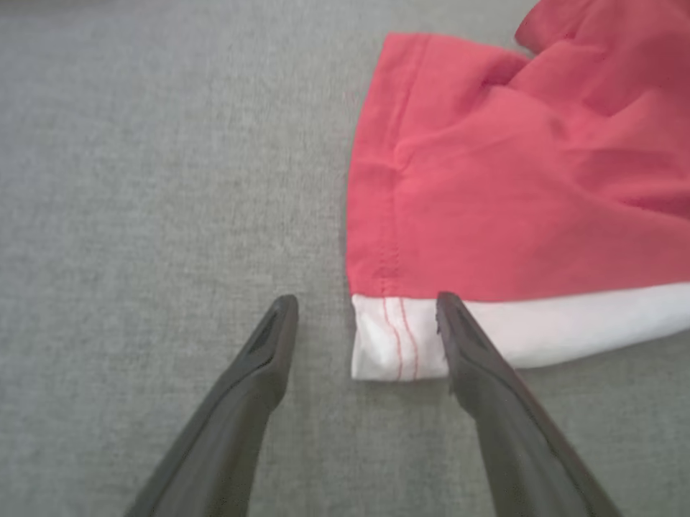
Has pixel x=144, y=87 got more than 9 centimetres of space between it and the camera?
yes
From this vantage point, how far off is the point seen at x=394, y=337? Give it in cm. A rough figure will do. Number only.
10
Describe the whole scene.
A rumpled red cloth with a white border and red stitching at its corner rests on a plain grey, fabric-like surface. Two dark gripper fingers reach in from the bottom of the view, with the right one overlapping the white border. The left side of the surface is mostly empty.
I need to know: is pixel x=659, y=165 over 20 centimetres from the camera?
no
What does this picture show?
A red piece of fabric with a white band along its edge lies on a grey surface, with two dark gripper fingers in front of it.
